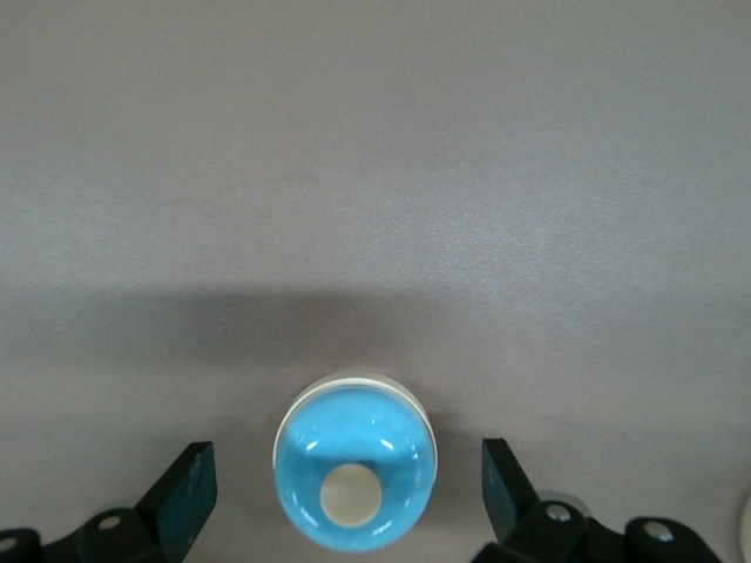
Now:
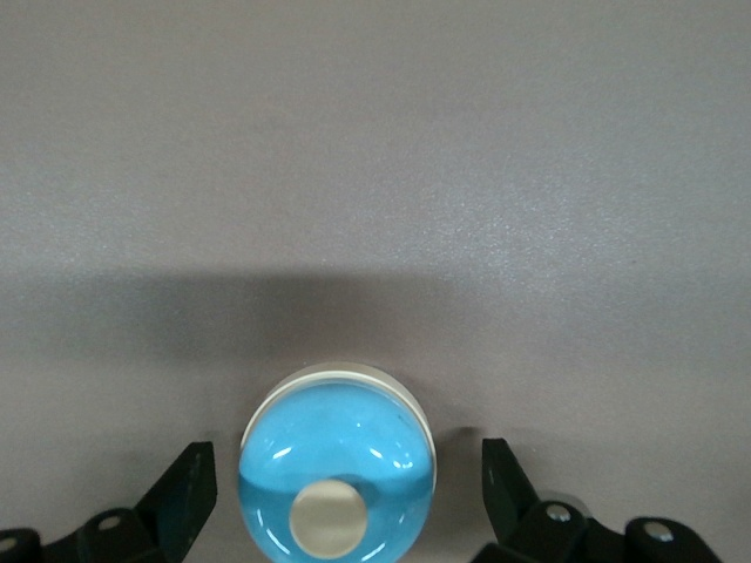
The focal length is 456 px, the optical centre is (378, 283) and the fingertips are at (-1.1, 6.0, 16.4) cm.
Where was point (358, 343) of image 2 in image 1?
[371, 354]
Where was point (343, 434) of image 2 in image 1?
[361, 429]
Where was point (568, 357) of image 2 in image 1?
[547, 367]
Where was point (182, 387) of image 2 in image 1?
[206, 387]
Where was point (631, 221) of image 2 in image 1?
[599, 253]
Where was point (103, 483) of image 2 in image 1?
[128, 468]
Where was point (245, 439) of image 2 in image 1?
[280, 434]
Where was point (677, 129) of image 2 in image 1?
[637, 178]
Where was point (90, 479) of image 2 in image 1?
[115, 464]
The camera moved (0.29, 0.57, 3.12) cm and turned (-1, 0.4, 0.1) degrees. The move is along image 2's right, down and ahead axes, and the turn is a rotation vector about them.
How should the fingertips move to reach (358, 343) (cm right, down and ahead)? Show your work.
Match in image 1: (371, 354)
Lens distortion: small
Corrected for the turn = (371, 354) rotated by (1, -0.4, -0.1) degrees = (368, 346)
Shift in x = 368 − 358 = 10 px
Pixels from centre = 368 − 378 = -10 px
Depth = (focal length × move right − pixels from centre × move ahead) ÷ shift = (456 × 0.29 − (-10) × 3.12) ÷ 10 = (132.24 − (-31.2)) ÷ 10 = 163.44 ÷ 10 = 16.3 cm
Right of the camera = (x − centre x) × depth ÷ focal length = (358 − 378) × 16.3 ÷ 456 = -0.7 cm
Down from the camera = (y − centre y) × depth ÷ focal length = (343 − 283) × 16.3 ÷ 456 = 2.1 cm
From the fingertips = (right, down, depth) − fingertips = (-0.7, 2.1, 16.3) − (-1.1, 6.0, 16.4) = (0.4, -3.9, -0.1) cm
Between the fingers? no
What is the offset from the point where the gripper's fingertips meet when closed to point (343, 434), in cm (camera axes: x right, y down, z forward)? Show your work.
Match in image 1: (361, 429)
Lens distortion: small
Corrected for the turn = (361, 429) rotated by (1, -0.4, -0.1) degrees = (358, 420)
Shift in x = 358 − 343 = 15 px
Pixels from centre = 358 − 378 = -20 px
Depth = (focal length × move right − pixels from centre × move ahead) ÷ shift = (456 × 0.29 − (-20) × 3.12) ÷ 15 = (132.24 − (-62.4)) ÷ 15 = 194.64 ÷ 15 = 13.0 cm
Right of the camera = (x − centre x) × depth ÷ focal length = (343 − 378) × 13.0 ÷ 456 = -1.0 cm
Down from the camera = (y − centre y) × depth ÷ focal length = (434 − 283) × 13.0 ÷ 456 = 4.3 cm
From the fingertips = (right, down, depth) − fingertips = (-1.0, 4.3, 13.0) − (-1.1, 6.0, 16.4) = (0.1, -1.7, -3.4) cm
Between the fingers? no
